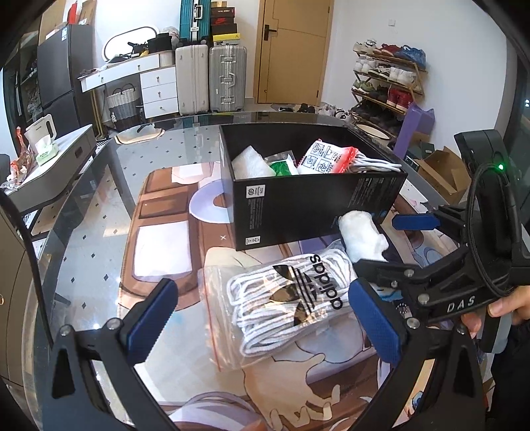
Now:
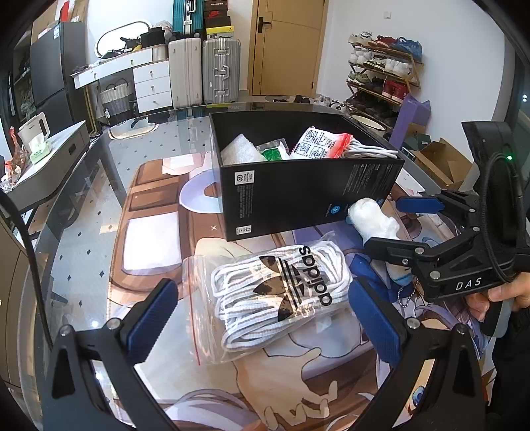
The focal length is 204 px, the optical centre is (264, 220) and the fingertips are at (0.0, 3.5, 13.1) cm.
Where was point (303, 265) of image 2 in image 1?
[314, 272]
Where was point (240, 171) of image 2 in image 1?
[251, 185]
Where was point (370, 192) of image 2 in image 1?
[374, 205]
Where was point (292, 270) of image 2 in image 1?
[304, 277]
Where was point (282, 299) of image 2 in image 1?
[297, 305]
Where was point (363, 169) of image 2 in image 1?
[368, 182]
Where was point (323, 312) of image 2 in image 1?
[330, 317]
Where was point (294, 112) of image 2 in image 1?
[300, 125]
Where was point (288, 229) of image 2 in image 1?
[295, 240]
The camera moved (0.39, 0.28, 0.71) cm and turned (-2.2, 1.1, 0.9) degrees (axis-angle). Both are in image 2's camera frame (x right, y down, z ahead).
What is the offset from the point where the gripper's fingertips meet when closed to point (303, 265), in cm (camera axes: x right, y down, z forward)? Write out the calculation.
Same point in image 1: (314, 272)
Lens distortion: small
With the camera's turn undone = (314, 272) rotated by (2.2, -1.1, -0.9) degrees = (310, 263)
Parallax in x = 310 - 303 = 7 px, too small to triangulate
Depth ≈ 13.4 cm
Right of the camera = (x - centre x) · depth / focal length = (303 - 264) · 13.4 / 204 = 2.6 cm
Down from the camera = (y - centre y) · depth / focal length = (265 - 220) · 13.4 / 204 = 3.0 cm
From the fingertips = (right, down, depth) - fingertips = (2.6, 3.0, 13.4) - (0.0, 3.5, 13.1) = (2.6, -0.5, 0.3) cm
If I closed now, would that point be between the fingertips? maybe
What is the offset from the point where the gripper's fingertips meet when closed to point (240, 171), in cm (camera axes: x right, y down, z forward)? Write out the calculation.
Same point in image 1: (251, 185)
Lens distortion: small
With the camera's turn undone = (251, 185) rotated by (2.2, -1.1, -0.9) degrees = (246, 177)
Parallax in x = 246 - 240 = 6 px, too small to triangulate
Depth ≈ 12.5 cm
Right of the camera = (x - centre x) · depth / focal length = (240 - 264) · 12.5 / 204 = -1.5 cm
Down from the camera = (y - centre y) · depth / focal length = (171 - 220) · 12.5 / 204 = -3.0 cm
From the fingertips = (right, down, depth) - fingertips = (-1.5, -3.0, 12.5) - (0.0, 3.5, 13.1) = (-1.5, -6.5, -0.6) cm
If I closed now, would that point be between the fingertips? no
